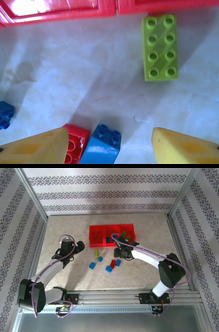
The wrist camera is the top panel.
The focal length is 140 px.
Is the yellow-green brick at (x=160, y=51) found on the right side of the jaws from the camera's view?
yes
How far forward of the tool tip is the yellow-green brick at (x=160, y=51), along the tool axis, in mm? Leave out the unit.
62
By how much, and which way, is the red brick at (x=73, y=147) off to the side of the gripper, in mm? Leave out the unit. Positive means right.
-41
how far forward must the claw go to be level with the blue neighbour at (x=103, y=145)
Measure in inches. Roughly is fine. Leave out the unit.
1
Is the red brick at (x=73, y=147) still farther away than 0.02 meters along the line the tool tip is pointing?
yes
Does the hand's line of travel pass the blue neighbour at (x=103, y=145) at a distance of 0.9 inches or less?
no
